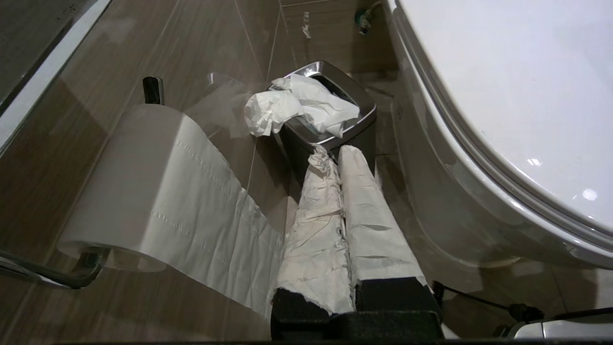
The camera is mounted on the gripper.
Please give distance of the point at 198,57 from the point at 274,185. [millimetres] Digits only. 397
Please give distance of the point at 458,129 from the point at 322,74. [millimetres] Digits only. 396
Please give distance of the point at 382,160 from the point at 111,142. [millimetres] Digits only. 782
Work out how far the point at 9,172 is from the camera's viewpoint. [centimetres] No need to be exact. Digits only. 18
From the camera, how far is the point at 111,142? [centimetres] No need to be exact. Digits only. 19
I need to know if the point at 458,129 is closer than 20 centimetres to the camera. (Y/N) N
